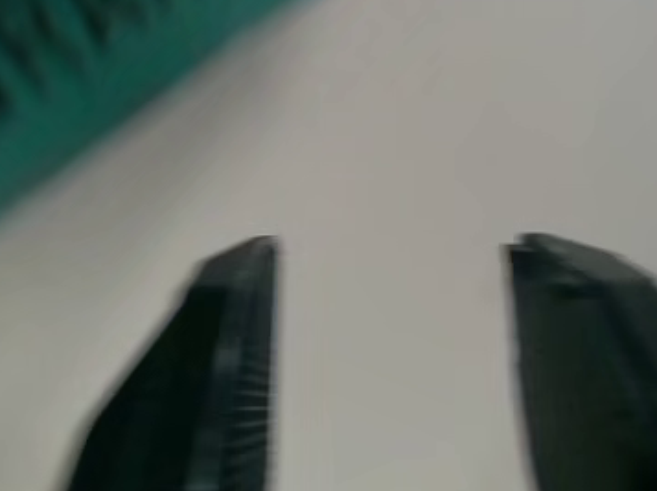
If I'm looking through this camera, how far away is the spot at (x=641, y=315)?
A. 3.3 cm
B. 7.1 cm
B
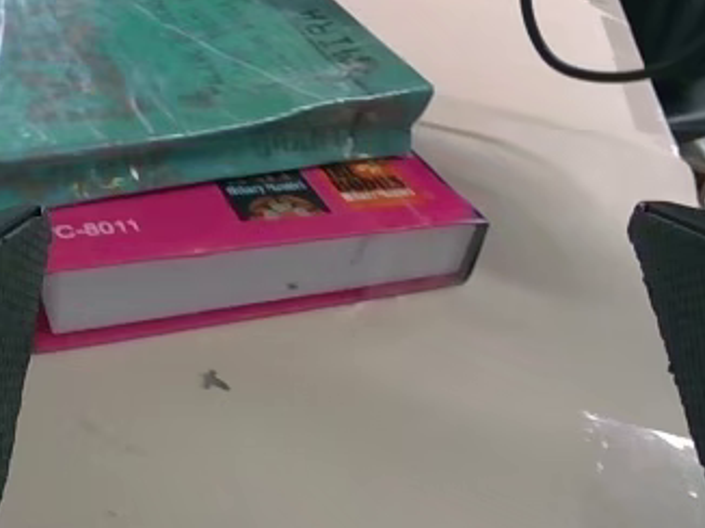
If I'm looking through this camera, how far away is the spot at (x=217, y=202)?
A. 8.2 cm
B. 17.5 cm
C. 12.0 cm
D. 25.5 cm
D
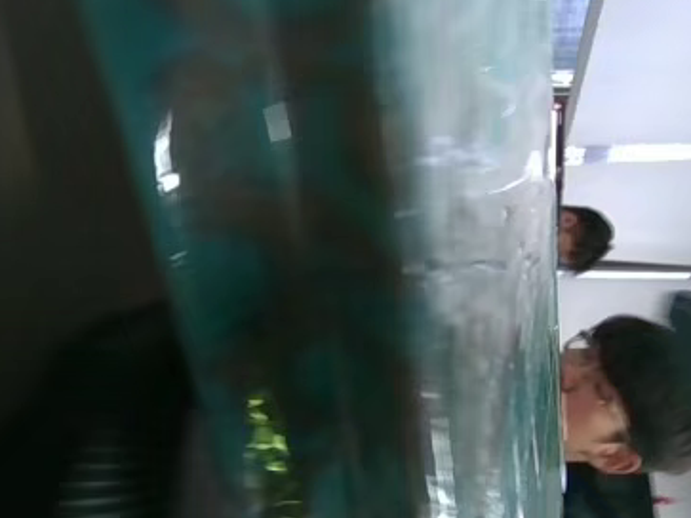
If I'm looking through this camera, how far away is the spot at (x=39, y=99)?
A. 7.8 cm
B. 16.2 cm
A
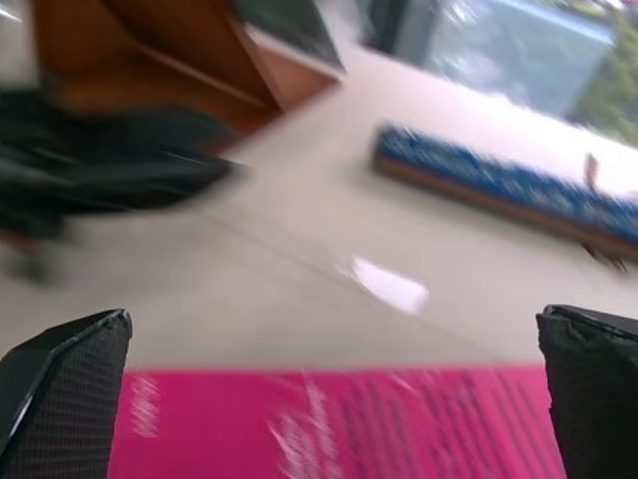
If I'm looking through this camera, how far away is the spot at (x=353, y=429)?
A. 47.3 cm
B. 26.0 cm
B
